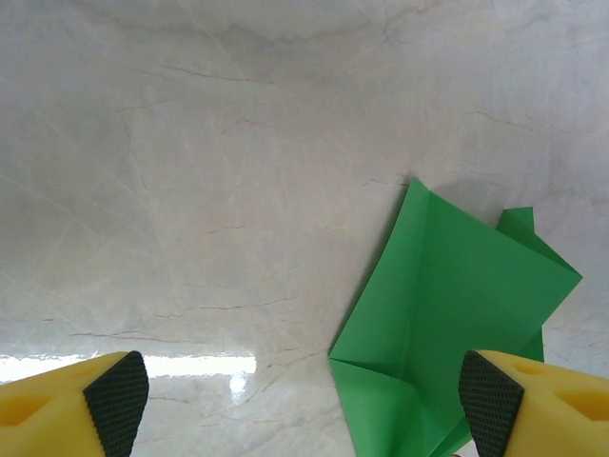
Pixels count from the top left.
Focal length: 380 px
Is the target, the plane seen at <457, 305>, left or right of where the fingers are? right
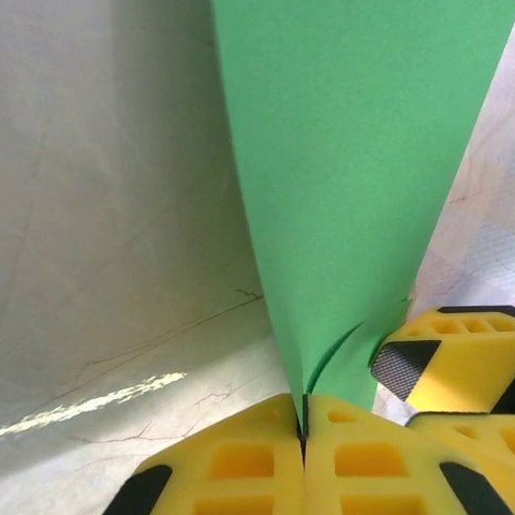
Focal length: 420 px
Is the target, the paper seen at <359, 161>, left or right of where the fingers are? right
